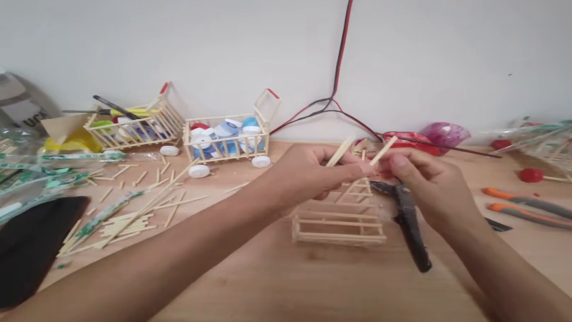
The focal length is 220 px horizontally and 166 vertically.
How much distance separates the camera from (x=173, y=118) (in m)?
0.395

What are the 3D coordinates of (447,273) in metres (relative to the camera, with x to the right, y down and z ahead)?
(0.187, 0.171, 0.284)

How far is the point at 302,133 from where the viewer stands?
49.9cm

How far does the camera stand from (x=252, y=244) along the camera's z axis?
30.2 centimetres

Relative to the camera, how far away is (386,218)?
1.120 ft

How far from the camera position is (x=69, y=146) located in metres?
0.371

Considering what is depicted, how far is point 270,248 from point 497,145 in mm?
533

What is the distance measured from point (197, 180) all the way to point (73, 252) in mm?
177

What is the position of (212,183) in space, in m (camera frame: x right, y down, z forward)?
(-0.122, 0.049, 0.381)

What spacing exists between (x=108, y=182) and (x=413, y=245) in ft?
1.549

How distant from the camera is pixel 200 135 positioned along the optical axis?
360 millimetres

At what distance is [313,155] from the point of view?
0.219m

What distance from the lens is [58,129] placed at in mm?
351

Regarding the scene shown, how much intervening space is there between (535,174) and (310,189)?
44.6 centimetres

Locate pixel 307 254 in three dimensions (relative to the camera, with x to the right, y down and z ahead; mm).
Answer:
(27, 154, 302)

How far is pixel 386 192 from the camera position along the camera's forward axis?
1.213 feet
